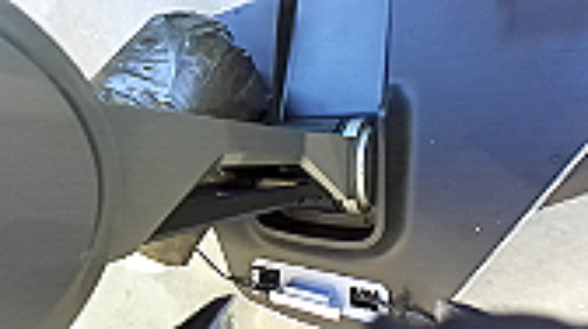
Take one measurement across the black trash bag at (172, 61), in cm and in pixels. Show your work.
Physical span ~ 16.6 cm
Opposite edges: (116, 55), (255, 71)
Span in the image = sqrt((255 - 116)**2 + (71 - 55)**2) = 140 px
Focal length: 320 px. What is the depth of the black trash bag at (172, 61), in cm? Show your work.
Depth = focal length * physical span / span in the image = 320 * 16.6 / 140 = 37.9 cm
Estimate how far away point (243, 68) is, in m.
0.397
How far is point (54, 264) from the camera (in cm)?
12.0
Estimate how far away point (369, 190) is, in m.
0.383
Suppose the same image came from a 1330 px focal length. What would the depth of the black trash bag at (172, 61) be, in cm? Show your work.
Depth = focal length * physical span / span in the image = 1330 * 16.6 / 140 = 157.7 cm
